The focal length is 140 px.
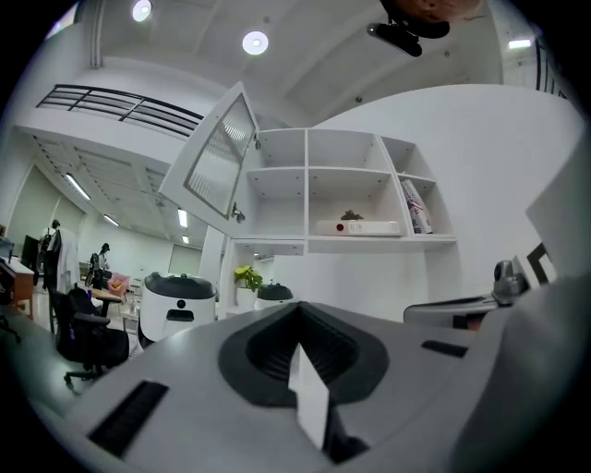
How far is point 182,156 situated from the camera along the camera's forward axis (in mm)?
252

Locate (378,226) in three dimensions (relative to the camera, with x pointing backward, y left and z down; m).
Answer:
(-0.463, -0.293, -0.032)

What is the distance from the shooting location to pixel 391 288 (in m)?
0.823

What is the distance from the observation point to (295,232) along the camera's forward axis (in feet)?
2.433

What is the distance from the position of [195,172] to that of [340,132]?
0.765 m

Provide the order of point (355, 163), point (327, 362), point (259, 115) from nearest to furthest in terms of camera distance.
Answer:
point (327, 362), point (355, 163), point (259, 115)

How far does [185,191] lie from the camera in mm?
277

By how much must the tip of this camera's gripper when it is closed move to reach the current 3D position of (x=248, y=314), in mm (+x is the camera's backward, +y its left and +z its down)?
(26, 41, 0)

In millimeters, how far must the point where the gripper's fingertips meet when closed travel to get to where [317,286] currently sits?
1314

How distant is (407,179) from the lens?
55.2cm

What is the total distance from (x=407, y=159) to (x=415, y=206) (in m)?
0.520

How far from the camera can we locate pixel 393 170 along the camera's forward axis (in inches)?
22.05

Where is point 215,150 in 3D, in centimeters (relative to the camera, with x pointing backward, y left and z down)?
(-37.3, 26.5, -27.8)

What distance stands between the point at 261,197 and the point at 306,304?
774mm

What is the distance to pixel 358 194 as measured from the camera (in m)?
0.730

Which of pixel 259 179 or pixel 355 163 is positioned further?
pixel 355 163

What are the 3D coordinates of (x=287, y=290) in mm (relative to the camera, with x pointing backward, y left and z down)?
(-1319, 95, 543)

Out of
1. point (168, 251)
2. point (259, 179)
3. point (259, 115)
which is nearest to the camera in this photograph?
point (259, 179)

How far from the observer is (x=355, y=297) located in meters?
1.022

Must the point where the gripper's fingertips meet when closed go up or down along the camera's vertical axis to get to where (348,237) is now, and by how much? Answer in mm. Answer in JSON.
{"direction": "up", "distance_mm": 45}

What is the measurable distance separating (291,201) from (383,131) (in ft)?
4.079

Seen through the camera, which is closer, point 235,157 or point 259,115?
point 235,157

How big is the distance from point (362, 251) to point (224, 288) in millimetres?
607

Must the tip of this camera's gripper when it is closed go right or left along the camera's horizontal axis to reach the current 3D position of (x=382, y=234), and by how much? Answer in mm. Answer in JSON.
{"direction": "right", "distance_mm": 299}

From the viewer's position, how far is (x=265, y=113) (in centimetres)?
305.0

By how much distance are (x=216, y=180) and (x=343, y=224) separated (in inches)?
17.99
